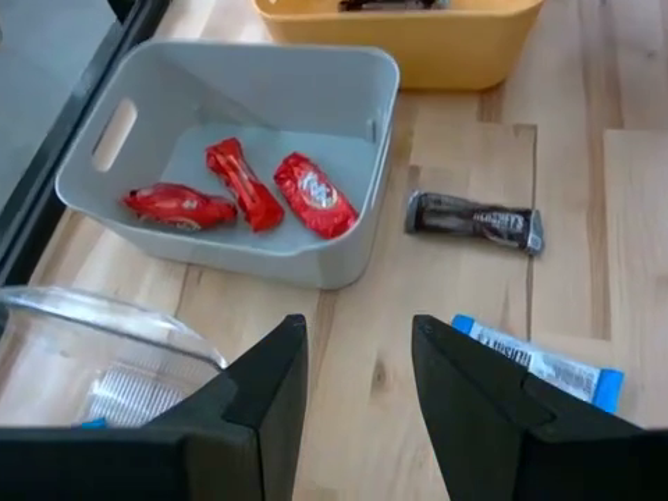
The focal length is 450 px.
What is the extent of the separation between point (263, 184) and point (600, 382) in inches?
9.85

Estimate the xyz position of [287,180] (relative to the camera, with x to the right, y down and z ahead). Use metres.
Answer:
(-0.034, -0.050, 0.323)

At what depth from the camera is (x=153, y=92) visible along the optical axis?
33.0cm

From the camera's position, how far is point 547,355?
0.254 meters

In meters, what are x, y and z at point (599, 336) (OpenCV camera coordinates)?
(0.153, 0.050, 0.264)

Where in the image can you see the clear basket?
(36,354)

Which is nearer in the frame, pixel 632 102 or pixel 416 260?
pixel 416 260

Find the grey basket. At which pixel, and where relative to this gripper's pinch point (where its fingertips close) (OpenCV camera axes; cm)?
(235, 85), offset (-7.9, -14.2, 22.1)

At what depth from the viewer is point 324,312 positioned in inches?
11.58

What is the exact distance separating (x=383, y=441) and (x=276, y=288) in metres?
0.118

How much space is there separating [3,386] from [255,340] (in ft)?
0.604

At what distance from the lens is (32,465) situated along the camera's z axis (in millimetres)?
35

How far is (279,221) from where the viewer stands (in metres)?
0.318

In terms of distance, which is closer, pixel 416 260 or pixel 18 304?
pixel 18 304

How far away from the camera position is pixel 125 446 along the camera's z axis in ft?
0.112

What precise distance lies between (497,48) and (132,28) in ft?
1.105

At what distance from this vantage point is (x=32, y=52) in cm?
189.2

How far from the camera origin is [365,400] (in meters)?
0.267
